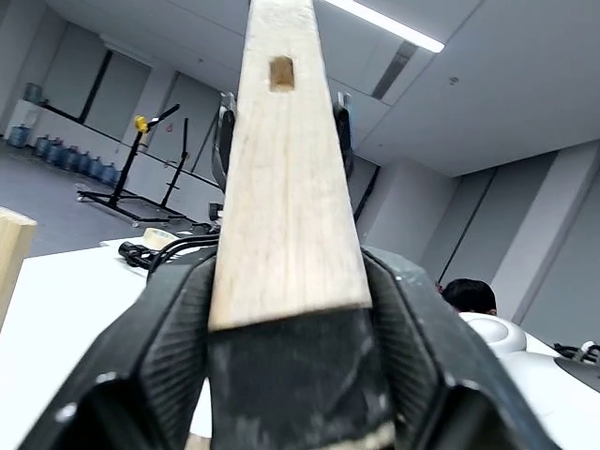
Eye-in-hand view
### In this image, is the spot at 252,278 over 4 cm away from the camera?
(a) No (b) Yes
b

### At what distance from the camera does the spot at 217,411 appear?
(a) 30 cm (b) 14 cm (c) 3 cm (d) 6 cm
d

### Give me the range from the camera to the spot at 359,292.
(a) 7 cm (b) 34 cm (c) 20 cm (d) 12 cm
a

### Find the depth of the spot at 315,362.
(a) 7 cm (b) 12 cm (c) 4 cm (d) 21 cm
a

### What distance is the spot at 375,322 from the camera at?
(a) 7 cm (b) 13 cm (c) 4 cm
a

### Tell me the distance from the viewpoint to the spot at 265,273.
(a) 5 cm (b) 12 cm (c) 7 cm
c

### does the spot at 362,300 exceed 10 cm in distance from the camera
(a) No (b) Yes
a

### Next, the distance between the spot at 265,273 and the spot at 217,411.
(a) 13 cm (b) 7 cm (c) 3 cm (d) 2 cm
c

